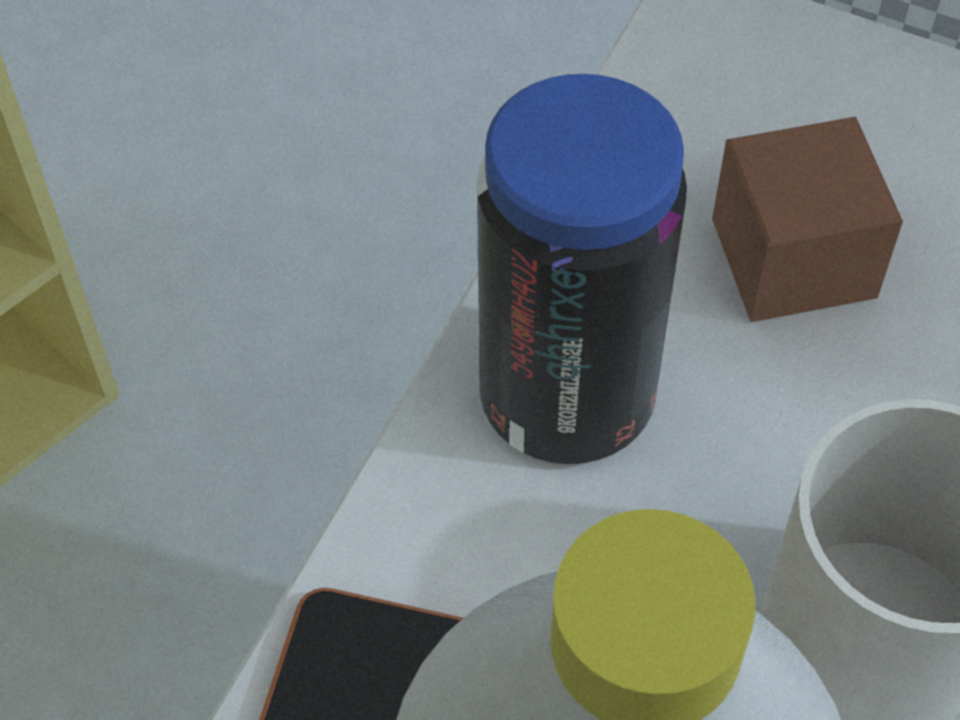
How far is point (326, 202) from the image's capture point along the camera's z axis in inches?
70.91

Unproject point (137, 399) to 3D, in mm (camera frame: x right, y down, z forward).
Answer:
(-335, 39, 1670)

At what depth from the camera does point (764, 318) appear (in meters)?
0.654

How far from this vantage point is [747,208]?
630 mm

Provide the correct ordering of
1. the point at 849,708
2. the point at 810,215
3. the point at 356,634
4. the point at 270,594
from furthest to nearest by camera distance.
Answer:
1. the point at 270,594
2. the point at 810,215
3. the point at 356,634
4. the point at 849,708

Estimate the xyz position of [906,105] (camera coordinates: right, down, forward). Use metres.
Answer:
(0.179, -0.107, 0.715)

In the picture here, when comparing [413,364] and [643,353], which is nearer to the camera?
[643,353]

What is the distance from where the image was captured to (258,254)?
1.765 metres

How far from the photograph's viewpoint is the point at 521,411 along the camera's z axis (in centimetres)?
59.5

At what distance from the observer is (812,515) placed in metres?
0.564

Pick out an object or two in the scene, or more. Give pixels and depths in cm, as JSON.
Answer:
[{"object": "jar", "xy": [576, 264], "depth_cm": 51.6}]

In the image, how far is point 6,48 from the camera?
1.924m

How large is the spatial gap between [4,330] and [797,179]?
1.221 metres

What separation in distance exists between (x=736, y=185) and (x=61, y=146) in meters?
1.336

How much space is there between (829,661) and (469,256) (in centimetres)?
125.8

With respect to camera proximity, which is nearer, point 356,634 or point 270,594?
point 356,634

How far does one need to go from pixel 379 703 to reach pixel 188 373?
45.44 inches

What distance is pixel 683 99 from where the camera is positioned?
0.718 metres
